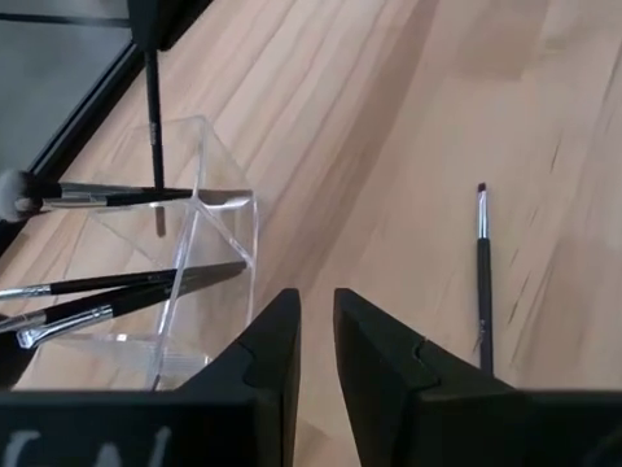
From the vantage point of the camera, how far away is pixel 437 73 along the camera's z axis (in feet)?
0.991

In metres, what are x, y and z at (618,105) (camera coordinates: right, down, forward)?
(0.175, -0.073, 0.252)

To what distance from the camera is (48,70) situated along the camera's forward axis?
7.491 feet

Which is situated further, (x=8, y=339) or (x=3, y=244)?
(x=3, y=244)

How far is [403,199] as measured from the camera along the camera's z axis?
0.261 m

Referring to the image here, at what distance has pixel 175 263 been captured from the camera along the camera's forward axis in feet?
0.907

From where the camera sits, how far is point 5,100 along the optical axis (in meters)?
2.259

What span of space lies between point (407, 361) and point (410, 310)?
0.165 m

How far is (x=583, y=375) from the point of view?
0.632 feet

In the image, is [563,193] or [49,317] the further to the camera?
[563,193]

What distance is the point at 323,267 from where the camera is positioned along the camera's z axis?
0.830 feet

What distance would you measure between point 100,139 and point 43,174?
0.060 m

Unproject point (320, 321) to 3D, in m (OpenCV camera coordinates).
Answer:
(0.005, 0.049, 0.237)

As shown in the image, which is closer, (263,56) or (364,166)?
(364,166)

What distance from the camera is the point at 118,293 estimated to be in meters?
0.198

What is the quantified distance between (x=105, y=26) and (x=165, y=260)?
263.3 centimetres

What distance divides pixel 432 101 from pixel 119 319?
258 mm

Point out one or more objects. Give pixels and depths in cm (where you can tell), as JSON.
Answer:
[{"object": "clear plastic container", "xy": [201, 195]}, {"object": "loose brush", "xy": [483, 278], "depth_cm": 22.2}]
